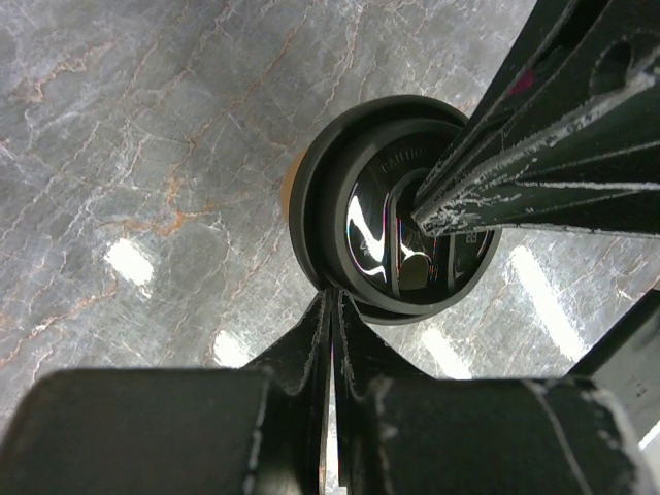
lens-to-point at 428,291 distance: 152 mm
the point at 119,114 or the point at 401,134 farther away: The point at 119,114
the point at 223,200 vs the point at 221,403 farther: The point at 223,200
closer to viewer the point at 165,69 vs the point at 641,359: The point at 165,69
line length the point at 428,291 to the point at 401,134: 58 mm
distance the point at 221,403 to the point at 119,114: 205 mm
